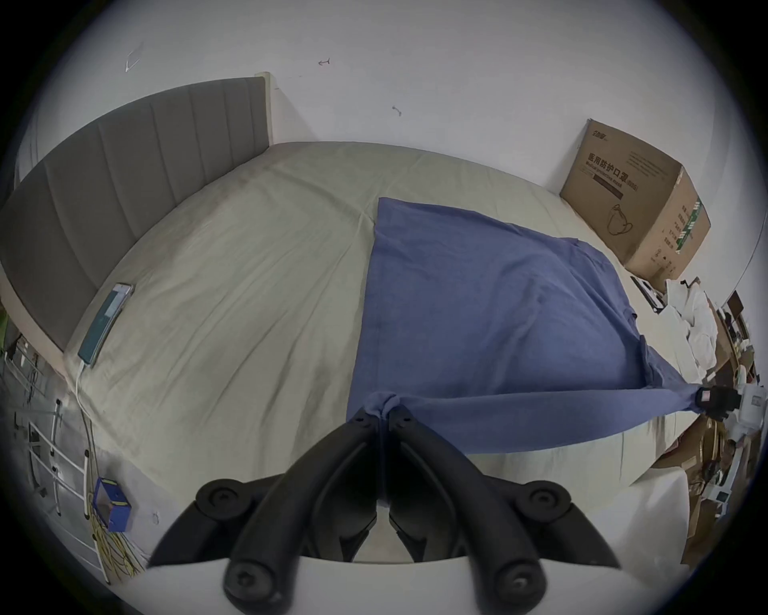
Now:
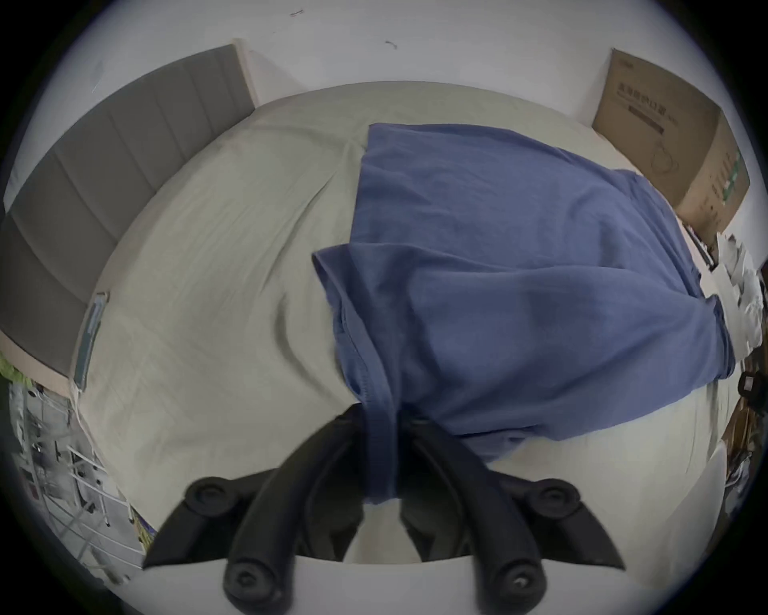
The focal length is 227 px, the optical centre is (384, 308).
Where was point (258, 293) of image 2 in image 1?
[308, 316]
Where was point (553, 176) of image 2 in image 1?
[503, 253]
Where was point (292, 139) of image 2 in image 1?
[315, 199]
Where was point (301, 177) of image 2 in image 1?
[329, 238]
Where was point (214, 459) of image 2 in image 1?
[271, 420]
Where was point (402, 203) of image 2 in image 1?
[400, 271]
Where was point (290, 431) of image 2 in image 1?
[334, 396]
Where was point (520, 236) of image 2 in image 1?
[468, 297]
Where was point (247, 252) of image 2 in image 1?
[295, 287]
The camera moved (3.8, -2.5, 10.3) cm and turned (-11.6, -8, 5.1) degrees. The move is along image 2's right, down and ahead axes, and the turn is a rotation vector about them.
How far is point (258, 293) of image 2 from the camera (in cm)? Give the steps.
Match in image 1: (308, 316)
Lens distortion: too large to triangulate
Estimated depth ≈ 14.4 cm
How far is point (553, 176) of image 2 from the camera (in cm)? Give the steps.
Match in image 1: (503, 253)
Lens distortion: too large to triangulate
Estimated depth ≈ 18.9 cm
